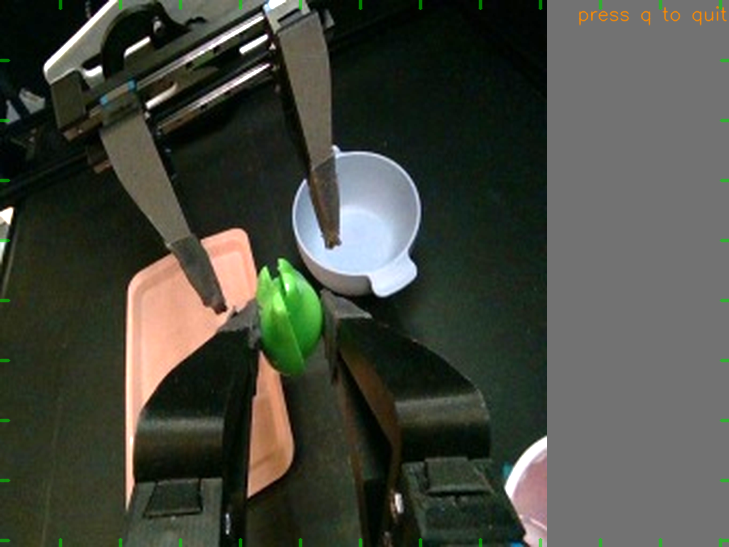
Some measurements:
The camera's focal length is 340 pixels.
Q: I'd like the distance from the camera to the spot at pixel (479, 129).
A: 40.3 cm.
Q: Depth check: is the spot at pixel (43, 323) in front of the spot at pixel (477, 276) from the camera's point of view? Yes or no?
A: No.
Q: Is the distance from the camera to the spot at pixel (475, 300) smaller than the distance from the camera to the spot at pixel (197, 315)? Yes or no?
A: Yes.
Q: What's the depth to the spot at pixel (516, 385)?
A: 26.0 cm.
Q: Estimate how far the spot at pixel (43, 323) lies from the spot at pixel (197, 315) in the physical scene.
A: 19.9 cm.
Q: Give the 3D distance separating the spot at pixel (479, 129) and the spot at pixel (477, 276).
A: 17.3 cm.
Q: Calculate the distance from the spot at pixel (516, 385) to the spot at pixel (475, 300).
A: 6.3 cm.
